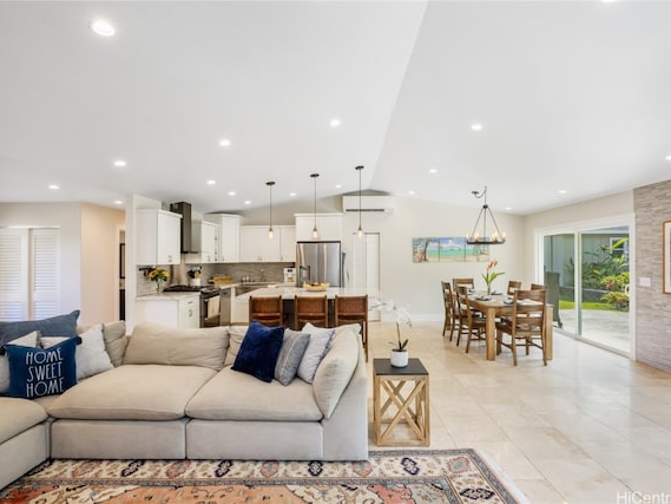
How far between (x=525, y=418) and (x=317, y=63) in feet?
11.4

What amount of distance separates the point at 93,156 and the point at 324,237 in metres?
4.57

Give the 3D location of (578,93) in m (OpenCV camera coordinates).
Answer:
(1.90, -1.24, 2.60)

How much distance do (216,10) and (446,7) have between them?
132cm

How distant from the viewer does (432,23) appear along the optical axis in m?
2.12

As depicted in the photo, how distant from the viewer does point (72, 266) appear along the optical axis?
5.75 m

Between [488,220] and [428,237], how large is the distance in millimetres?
1457

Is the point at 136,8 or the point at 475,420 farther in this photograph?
the point at 475,420

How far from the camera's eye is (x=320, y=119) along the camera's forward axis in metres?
3.47

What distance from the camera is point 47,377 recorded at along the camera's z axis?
2.47 metres

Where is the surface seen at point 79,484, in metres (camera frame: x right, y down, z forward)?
(-1.65, 1.50, 2.14)

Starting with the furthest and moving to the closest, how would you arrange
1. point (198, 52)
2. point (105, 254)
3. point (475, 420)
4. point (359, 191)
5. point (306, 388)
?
point (359, 191) → point (105, 254) → point (475, 420) → point (306, 388) → point (198, 52)

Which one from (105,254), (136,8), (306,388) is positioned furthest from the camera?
(105,254)

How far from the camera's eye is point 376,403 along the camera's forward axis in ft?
8.64

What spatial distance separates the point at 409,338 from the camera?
601cm

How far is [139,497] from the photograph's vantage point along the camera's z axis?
2029mm

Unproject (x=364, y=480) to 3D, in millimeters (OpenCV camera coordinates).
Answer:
(193, 1501, 2179)

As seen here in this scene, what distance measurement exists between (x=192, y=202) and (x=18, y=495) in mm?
4948

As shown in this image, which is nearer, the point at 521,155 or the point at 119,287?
the point at 521,155

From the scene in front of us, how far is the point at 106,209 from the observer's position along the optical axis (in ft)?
20.8

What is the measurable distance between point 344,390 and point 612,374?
149 inches

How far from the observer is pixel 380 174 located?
246 inches

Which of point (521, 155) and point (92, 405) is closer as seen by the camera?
point (92, 405)
